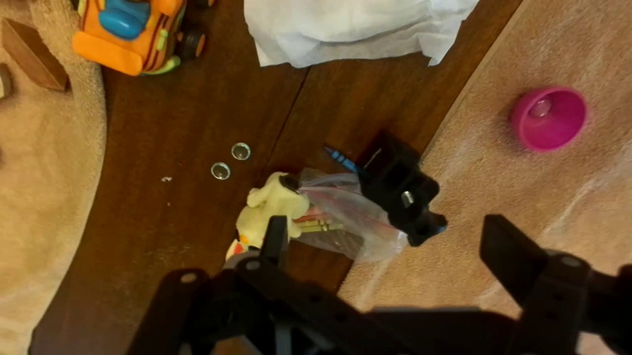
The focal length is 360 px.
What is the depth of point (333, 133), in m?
0.365
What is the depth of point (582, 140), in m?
0.364
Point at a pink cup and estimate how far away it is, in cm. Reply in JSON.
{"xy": [548, 124], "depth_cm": 34.1}
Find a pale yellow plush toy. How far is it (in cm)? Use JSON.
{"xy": [269, 207], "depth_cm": 35.6}
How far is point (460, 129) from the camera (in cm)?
35.5
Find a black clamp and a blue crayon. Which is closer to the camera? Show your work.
Black clamp: at (395, 192), depth ≈ 31.4 cm
Blue crayon: at (340, 159), depth ≈ 37.0 cm
Depths: 31.4 < 37.0
Answer: black clamp
